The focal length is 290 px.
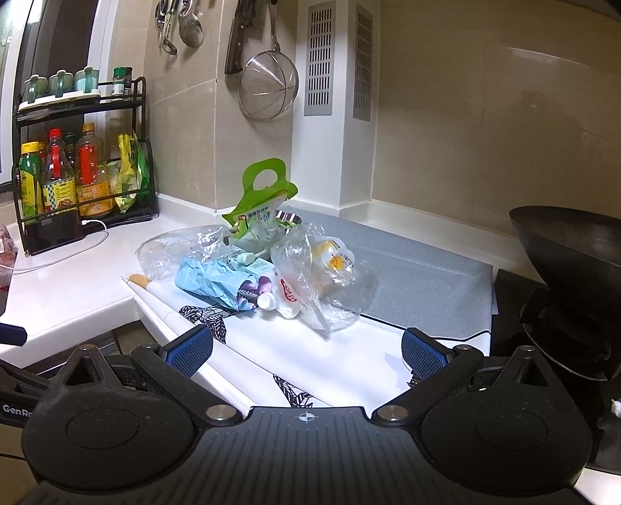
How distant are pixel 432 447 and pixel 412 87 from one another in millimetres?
726

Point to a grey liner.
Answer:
(419,272)

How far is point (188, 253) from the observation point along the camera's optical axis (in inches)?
14.60

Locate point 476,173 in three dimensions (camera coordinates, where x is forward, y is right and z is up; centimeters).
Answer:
(54.9, 36.8, 19.1)

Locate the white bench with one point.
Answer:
(70, 288)

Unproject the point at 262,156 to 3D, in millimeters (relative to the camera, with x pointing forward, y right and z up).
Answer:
(621, -108, 231)

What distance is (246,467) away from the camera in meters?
0.040

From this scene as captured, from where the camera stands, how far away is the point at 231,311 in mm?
322

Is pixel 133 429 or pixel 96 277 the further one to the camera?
pixel 96 277

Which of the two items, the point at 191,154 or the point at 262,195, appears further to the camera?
the point at 191,154

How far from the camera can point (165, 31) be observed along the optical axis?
519mm

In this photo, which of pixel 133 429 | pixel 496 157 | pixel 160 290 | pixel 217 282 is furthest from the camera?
pixel 496 157

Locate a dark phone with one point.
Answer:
(54, 233)

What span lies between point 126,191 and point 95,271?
13.04 inches

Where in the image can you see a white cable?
(78, 252)

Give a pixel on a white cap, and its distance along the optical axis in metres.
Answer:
(266,301), 0.309 metres

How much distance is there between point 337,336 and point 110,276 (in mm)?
387

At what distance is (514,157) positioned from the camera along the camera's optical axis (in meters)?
0.480

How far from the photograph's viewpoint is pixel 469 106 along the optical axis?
0.508 meters

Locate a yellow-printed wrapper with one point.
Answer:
(336, 262)

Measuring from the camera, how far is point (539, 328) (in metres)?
0.299

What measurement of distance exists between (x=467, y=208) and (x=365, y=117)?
31.9 cm

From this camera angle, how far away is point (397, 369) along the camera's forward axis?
0.259 metres
